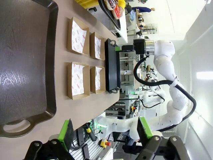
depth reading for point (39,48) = 32.0 cm
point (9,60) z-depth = 22.6 cm
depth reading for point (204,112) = 220.8 cm
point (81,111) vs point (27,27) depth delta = 27.3 cm
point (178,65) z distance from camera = 425.6 cm
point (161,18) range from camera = 388.3 cm
